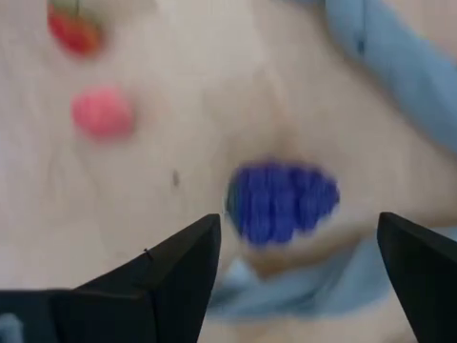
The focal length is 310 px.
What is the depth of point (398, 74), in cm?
16.3
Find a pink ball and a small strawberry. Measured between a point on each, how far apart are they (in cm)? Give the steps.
Pink ball: at (101, 109), depth ≈ 15.8 cm
Small strawberry: at (75, 31), depth ≈ 15.5 cm
Difference across the image ≈ 4.1 cm
Depth difference = 15.8 - 15.5 = 0.3 cm
Total distance = √(difference across the image² + depth difference²) = √(4.1² + 0.3²) = 4.1 cm
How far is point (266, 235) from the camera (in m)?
0.15
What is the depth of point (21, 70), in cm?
17.0
